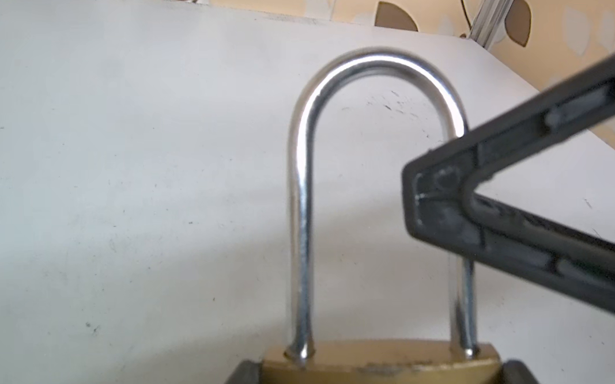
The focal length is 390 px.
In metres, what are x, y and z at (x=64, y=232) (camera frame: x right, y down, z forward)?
(-0.122, 0.018, 0.230)

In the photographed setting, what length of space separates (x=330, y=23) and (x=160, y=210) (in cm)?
39.0

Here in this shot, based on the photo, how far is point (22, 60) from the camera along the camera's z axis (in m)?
0.332

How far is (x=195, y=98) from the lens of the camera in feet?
1.115

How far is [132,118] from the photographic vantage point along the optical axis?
1.002ft

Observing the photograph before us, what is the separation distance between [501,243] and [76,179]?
0.253m

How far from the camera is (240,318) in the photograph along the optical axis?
21.0 centimetres

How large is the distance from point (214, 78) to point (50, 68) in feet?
0.379

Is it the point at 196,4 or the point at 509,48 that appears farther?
the point at 509,48

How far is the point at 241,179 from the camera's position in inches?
11.04

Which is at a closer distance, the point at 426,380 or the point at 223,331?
the point at 426,380

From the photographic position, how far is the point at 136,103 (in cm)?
32.0

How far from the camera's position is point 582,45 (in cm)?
53.1

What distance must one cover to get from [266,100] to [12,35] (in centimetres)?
19.9

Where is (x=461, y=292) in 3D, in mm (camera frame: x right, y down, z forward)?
(37, 22, 87)

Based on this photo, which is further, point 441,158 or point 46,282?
point 46,282

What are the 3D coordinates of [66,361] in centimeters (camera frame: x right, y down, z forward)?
(-9.6, 6.5, 18.7)

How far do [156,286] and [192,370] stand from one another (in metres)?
0.046

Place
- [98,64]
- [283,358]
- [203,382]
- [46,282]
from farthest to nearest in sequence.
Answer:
[98,64], [46,282], [203,382], [283,358]

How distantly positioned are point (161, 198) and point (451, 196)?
0.216 metres

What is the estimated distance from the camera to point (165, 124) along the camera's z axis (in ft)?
1.010

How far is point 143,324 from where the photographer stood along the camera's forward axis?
20.2 centimetres

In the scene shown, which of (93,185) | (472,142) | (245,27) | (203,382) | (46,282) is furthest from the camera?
(245,27)
